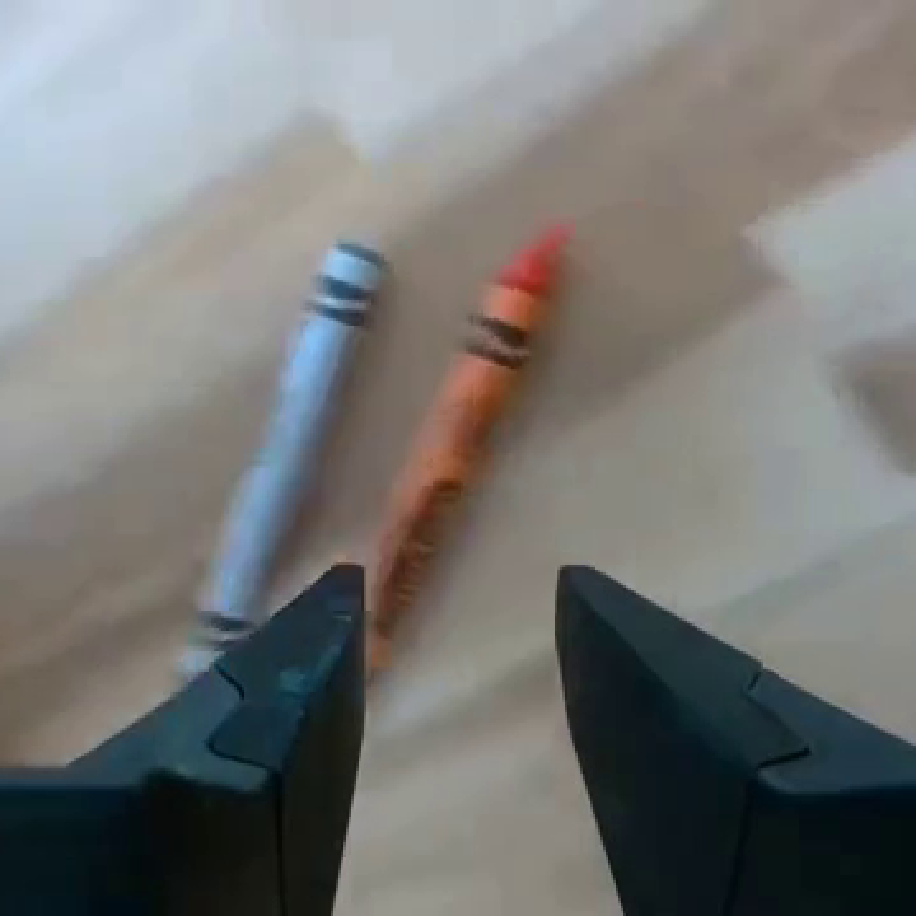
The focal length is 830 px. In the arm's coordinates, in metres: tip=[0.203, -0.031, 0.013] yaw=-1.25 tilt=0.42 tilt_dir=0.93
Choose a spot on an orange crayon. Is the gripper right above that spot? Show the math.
Orange crayon: at (454, 436)
Where the gripper would land: (500, 579)
Offset right in the image ≈ -0.008 m
Offset up in the image ≈ 0.024 m
Image right, in the arm's axes = (cos(yaw), sin(yaw)) = (cos(-1.25), sin(-1.25)) = (0.315, -0.949)
Image up, in the arm's axes = (-sin(yaw), cos(yaw)) = (0.949, 0.315)
Move = offset right · image right + offset up · image up = -0.008 · (0.315, -0.949) + 0.024 · (0.949, 0.315) = (0.020, 0.015) m
Goal = tip + move = (0.203, -0.031) + (0.020, 0.015) = (0.223, -0.016) m
Length of the move = √(0.020² + 0.015²) = 0.025 m
Lined up (within 0.02 m)? 0.025 ≥ 0.02, so no
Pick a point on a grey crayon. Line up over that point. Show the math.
Grey crayon: at (286, 436)
Where the gripper would land: (500, 579)
Offset right in the image ≈ -0.037 m
Offset up in the image ≈ 0.024 m
Image right, in the arm's axes = (cos(yaw), sin(yaw)) = (cos(-1.25), sin(-1.25)) = (0.315, -0.949)
Image up, in the arm's axes = (-sin(yaw), cos(yaw)) = (0.949, 0.315)
Move = offset right · image right + offset up · image up = -0.037 · (0.315, -0.949) + 0.024 · (0.949, 0.315) = (0.011, 0.043) m
Goal = tip + move = (0.203, -0.031) + (0.011, 0.043) = (0.214, 0.012) m
Length of the move = √(0.011² + 0.043²) = 0.044 m
Lined up already (within 0.02 m)? 0.044 ≥ 0.02, so no
